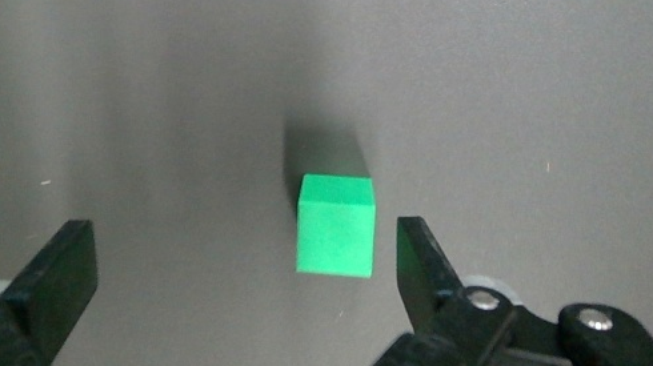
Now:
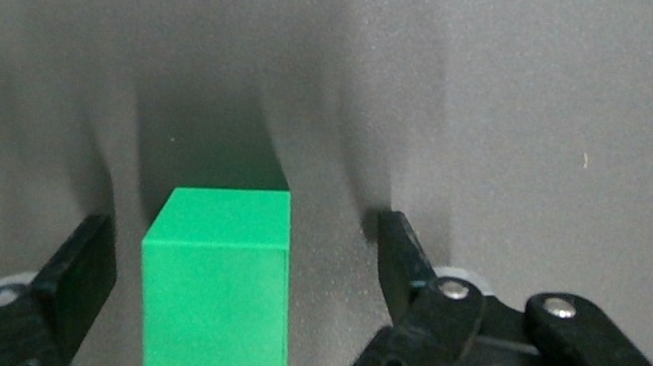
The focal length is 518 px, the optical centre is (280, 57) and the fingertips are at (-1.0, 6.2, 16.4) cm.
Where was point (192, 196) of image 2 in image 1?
[317, 179]
